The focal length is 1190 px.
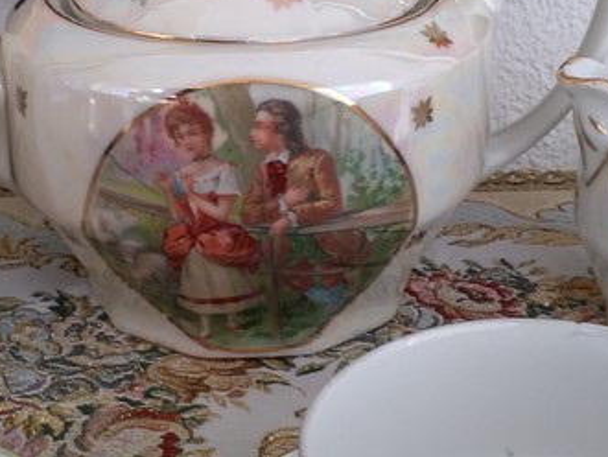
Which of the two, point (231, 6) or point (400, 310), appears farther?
point (400, 310)

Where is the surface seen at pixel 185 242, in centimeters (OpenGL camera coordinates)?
(-4, -1, -44)

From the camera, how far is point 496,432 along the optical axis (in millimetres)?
401

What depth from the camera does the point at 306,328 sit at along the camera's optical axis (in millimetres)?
485

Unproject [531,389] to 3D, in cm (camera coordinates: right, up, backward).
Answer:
(7, -5, -39)

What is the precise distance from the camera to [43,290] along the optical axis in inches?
21.4

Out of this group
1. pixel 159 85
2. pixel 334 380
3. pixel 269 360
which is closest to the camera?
pixel 334 380

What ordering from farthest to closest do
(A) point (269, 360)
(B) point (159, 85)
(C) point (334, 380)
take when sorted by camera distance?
(A) point (269, 360) > (B) point (159, 85) > (C) point (334, 380)

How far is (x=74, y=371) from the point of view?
1.58ft

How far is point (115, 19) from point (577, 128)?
0.19 meters

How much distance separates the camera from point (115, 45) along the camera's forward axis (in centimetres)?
43

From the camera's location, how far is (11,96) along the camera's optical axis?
45 centimetres

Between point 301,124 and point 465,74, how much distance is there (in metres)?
0.07

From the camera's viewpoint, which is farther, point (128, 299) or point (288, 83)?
point (128, 299)

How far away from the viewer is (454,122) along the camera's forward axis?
45 cm

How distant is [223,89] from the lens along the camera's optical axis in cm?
41

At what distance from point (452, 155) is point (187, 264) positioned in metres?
0.11

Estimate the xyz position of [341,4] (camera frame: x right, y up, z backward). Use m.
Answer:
(0.01, 0.08, -0.44)

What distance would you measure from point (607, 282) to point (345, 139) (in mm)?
130

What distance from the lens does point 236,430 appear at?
0.45 metres

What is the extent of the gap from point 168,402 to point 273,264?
0.22 feet

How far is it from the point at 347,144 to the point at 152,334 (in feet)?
0.42
